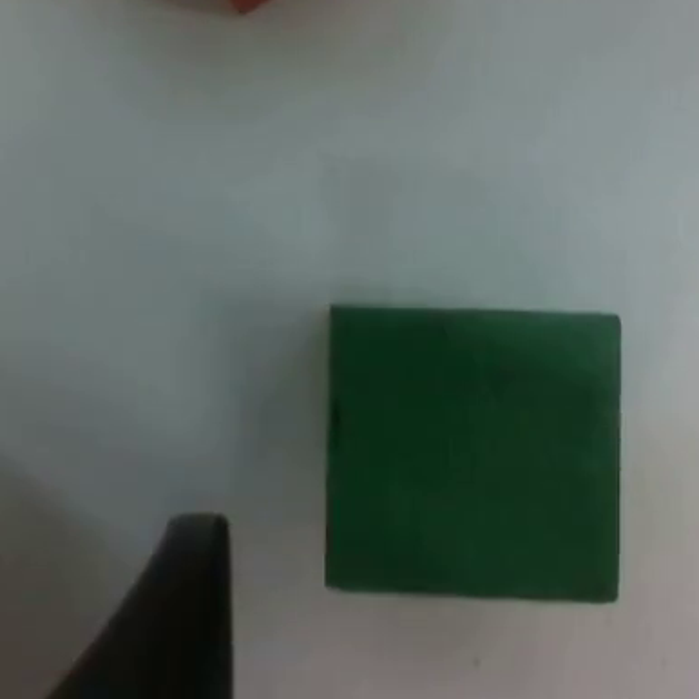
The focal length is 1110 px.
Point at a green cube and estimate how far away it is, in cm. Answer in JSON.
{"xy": [473, 473], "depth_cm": 18.9}
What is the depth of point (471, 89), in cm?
23.8
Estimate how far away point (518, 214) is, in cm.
23.7
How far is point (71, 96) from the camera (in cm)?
24.4
